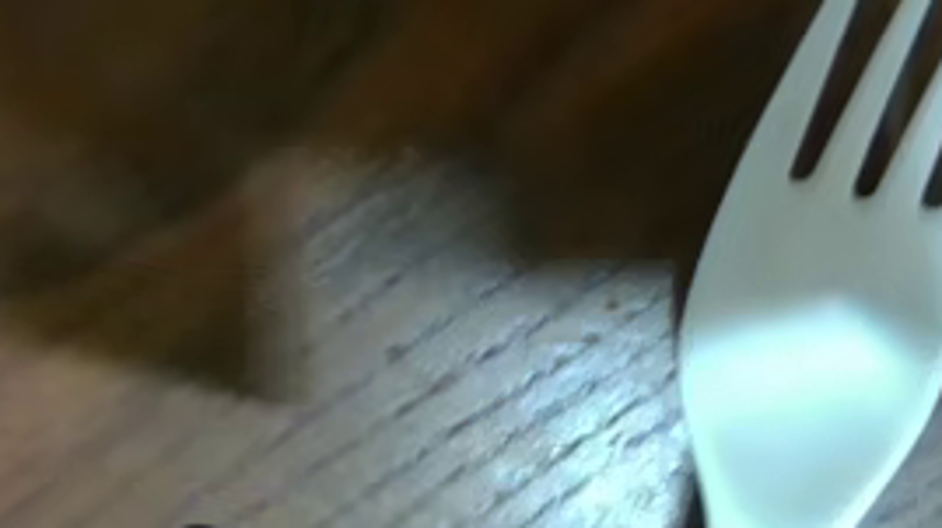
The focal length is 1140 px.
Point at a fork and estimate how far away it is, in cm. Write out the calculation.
Location: (835, 281)
Endpoints: (681, 359), (916, 438)
Apparent size = √((916 - 681)² + (438 - 359)²) = 248 px
Real size ≈ 2.4 cm
Distance = focal length · real size / apparent size = 1140 · 2.4 / 248 = 11.0 cm
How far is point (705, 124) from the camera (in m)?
0.104
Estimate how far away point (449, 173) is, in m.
0.105
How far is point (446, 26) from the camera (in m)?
0.101
